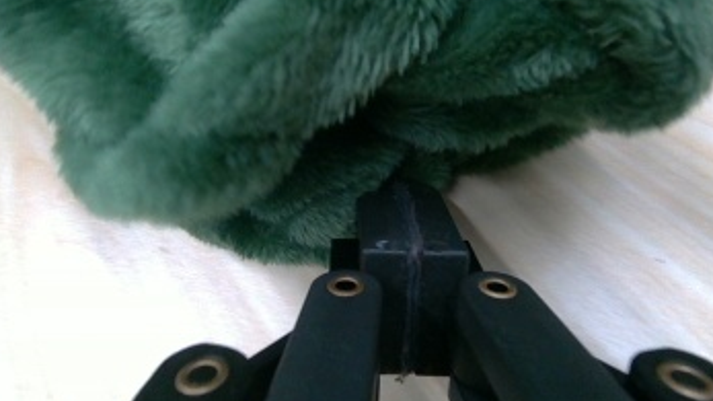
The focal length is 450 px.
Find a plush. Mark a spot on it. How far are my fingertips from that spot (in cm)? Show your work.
Where the fingertips would meet: at (386, 206), depth ≈ 11.2 cm
Plush: at (259, 73), depth ≈ 6.9 cm
Forward = object depth - fingertip depth = 6.9 - 11.2 = -4.3 cm
Right of the fingertips ≈ -2.3 cm
Down from the fingertips ≈ -2.3 cm
Straight-line distance = √(forward² + right² + down²) = √((-4.3)² + (-2.3)² + (-2.3)²) = 5.4 cm
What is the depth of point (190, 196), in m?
0.080
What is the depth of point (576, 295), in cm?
10.4
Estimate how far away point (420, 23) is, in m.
0.069
